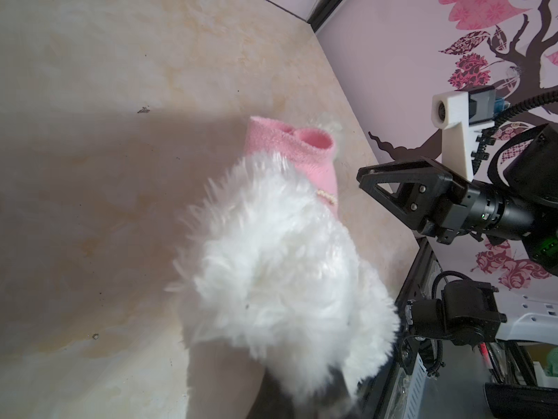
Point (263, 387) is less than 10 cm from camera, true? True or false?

True.

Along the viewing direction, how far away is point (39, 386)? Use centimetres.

16.7 cm.

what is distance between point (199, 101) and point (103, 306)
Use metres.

0.243 m.

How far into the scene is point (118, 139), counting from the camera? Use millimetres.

242 mm.

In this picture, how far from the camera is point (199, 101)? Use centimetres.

32.1 cm.

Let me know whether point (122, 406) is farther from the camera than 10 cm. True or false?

True.

